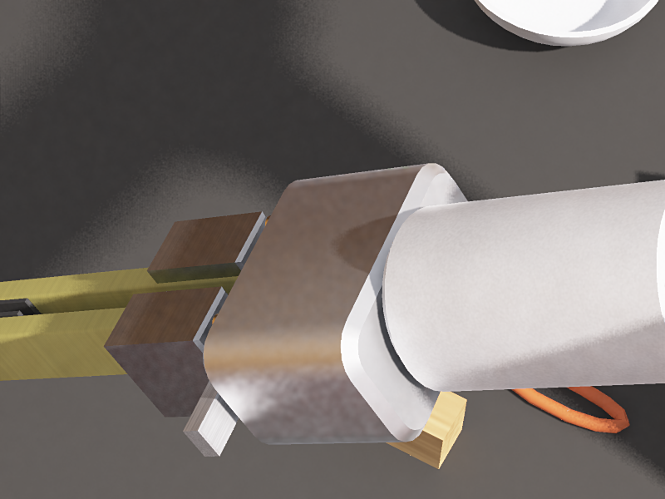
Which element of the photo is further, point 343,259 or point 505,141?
point 505,141

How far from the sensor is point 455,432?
767 mm

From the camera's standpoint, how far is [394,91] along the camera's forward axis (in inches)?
34.22

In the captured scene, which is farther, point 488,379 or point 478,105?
point 478,105

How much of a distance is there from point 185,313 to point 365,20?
16.45 inches

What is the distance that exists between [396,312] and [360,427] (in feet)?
0.105

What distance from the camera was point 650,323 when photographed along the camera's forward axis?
41.0 centimetres

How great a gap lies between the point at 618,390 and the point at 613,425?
0.020m

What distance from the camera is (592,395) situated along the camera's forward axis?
2.572 ft

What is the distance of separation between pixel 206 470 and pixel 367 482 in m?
0.065

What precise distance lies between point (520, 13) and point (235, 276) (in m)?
0.418

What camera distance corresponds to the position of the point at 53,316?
1.761 ft

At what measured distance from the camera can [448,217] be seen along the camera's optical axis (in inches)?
17.78

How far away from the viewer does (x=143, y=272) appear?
52.9 centimetres

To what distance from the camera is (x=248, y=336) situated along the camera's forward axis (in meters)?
0.465

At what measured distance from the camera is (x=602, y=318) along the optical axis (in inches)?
16.40

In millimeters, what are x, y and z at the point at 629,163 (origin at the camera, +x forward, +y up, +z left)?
(851, 38, -132)

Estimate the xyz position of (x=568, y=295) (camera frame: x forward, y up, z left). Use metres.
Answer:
(0.421, -0.010, -0.052)

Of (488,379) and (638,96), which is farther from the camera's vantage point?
(638,96)

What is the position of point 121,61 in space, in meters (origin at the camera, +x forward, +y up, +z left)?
(0.875, 0.085, 0.096)

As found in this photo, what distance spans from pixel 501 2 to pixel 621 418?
218mm
